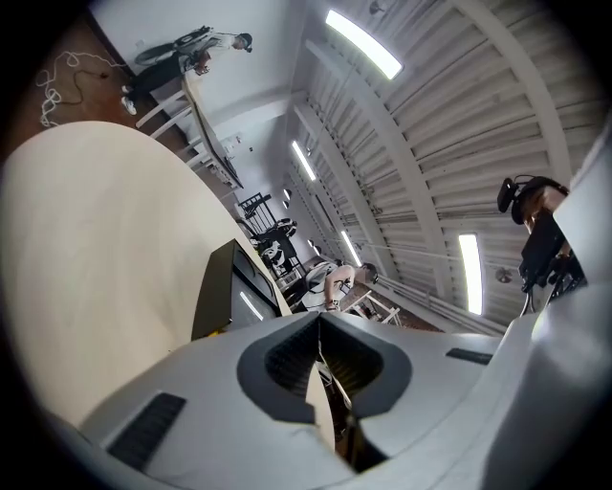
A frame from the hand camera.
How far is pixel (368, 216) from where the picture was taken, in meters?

Approx. 3.168 meters

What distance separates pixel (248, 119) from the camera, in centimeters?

Approx. 242.6 centimeters

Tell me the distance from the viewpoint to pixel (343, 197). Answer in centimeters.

Approx. 390.8 centimeters

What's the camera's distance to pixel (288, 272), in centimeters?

Approx. 277.0 centimeters

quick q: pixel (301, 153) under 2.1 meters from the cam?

No

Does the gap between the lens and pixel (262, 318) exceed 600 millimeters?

No

